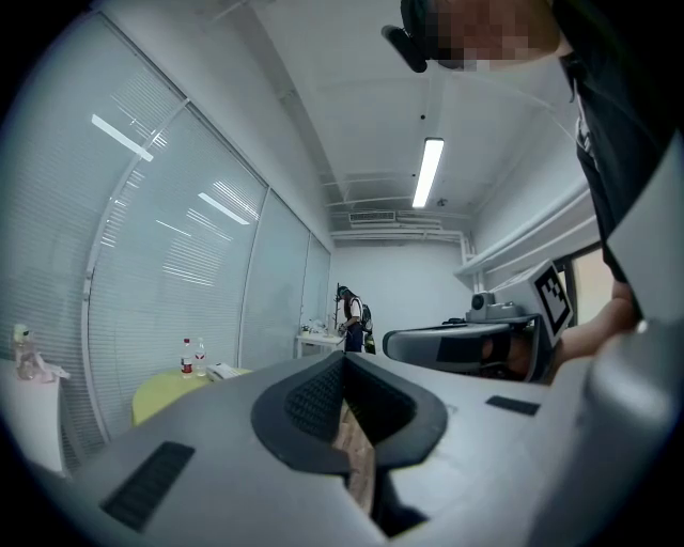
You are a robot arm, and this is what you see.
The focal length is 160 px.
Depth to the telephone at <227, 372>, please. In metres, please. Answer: 0.734 metres
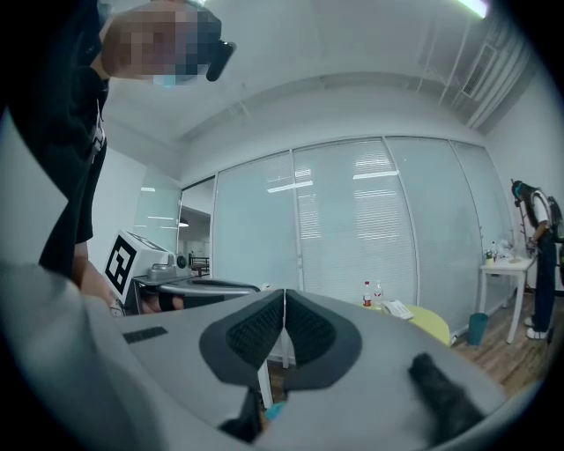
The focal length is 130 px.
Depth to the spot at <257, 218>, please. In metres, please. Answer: 1.435 metres
